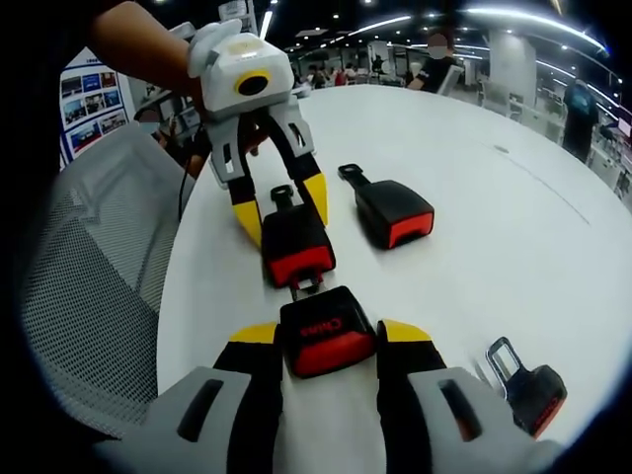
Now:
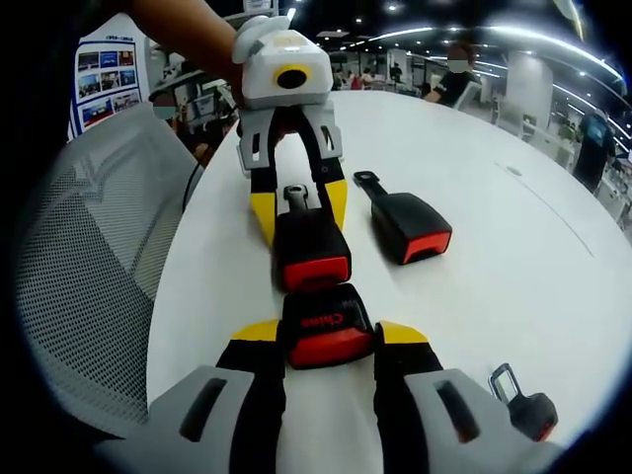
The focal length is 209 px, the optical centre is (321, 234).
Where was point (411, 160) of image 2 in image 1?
[394, 148]
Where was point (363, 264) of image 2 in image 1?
[350, 252]
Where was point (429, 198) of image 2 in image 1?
[413, 183]
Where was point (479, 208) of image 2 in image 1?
[466, 187]
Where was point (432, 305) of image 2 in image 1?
[421, 286]
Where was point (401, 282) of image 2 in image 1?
[388, 266]
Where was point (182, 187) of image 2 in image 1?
[175, 200]
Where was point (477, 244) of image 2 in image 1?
[465, 222]
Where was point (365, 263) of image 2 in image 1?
[352, 251]
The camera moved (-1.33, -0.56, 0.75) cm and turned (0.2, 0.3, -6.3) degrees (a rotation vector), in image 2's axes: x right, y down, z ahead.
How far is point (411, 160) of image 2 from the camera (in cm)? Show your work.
Same point in image 1: (394, 148)
Lens distortion: too large to triangulate
Estimated depth ≈ 32.8 cm
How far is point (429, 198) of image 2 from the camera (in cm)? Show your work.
Same point in image 1: (413, 183)
Lens distortion: too large to triangulate
Estimated depth ≈ 23.9 cm
